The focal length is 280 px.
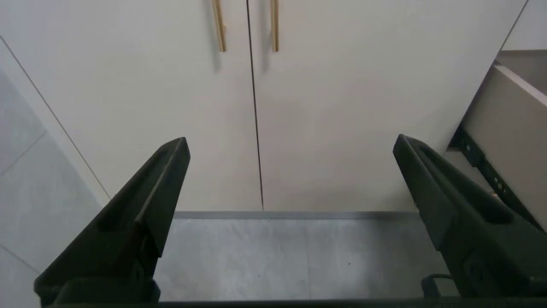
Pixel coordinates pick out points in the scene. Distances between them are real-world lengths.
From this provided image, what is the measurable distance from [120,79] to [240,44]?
8.60 inches

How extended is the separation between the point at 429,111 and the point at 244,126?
0.35 metres

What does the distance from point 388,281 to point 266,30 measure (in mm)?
653

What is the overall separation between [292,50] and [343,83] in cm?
10.8

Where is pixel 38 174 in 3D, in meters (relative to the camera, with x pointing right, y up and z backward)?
(-0.451, -0.033, -0.532)

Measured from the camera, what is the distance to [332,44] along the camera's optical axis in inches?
17.15

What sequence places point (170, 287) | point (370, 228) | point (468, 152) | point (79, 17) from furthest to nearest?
1. point (370, 228)
2. point (170, 287)
3. point (468, 152)
4. point (79, 17)

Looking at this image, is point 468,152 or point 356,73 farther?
point 468,152

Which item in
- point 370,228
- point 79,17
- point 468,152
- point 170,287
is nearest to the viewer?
point 79,17

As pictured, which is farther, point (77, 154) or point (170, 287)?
point (170, 287)

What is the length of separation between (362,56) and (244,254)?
0.58 meters

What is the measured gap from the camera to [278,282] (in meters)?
0.71

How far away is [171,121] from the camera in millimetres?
536

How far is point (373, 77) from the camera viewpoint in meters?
0.47

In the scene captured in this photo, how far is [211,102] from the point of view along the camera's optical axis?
50.9cm

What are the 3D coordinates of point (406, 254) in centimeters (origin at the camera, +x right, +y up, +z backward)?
(36.3, -26.1, -74.5)

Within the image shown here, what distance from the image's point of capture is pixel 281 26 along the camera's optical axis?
1.371 feet

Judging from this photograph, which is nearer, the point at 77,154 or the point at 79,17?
the point at 79,17

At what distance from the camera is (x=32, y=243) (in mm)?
523

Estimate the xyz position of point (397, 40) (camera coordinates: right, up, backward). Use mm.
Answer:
(196, 183, -432)

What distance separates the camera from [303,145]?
1.908 ft

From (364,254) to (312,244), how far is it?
142 millimetres

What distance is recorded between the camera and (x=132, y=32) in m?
0.42
